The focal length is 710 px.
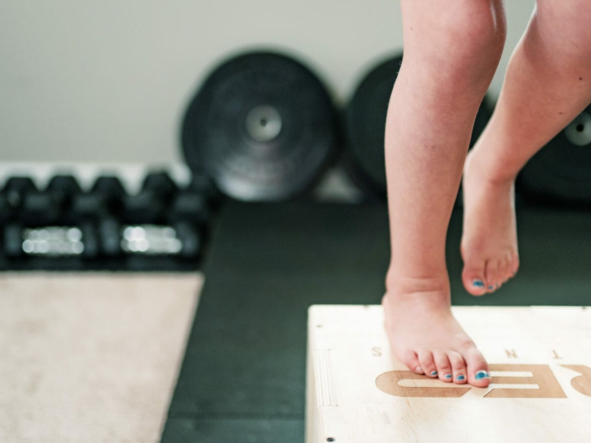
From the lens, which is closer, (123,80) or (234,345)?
(234,345)

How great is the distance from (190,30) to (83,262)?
0.90 meters

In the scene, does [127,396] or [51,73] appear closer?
[127,396]

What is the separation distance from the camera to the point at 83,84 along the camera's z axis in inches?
97.0

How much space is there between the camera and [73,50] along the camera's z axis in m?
2.43

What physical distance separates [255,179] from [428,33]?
1482mm

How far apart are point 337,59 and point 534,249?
37.5 inches

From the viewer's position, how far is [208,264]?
1870mm

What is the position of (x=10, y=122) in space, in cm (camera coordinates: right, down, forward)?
(-96, -34, 250)

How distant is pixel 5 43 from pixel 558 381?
211 centimetres

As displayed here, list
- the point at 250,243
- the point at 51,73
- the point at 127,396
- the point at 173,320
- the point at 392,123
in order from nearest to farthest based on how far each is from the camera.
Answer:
the point at 392,123, the point at 127,396, the point at 173,320, the point at 250,243, the point at 51,73

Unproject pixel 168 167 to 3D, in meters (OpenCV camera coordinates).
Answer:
(-0.43, -0.18, 2.47)

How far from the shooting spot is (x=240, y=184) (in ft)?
7.59

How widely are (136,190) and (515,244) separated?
1.60 m

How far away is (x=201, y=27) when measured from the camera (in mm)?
2413

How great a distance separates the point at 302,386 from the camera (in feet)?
4.45

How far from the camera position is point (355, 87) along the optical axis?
230 cm

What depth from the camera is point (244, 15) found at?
2405mm

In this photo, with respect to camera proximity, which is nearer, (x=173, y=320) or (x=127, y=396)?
(x=127, y=396)

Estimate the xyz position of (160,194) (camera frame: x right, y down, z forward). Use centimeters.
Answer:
(-41, -8, 218)

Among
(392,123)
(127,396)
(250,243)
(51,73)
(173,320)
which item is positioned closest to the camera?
(392,123)

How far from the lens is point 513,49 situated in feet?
3.35

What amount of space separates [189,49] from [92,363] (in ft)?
4.21
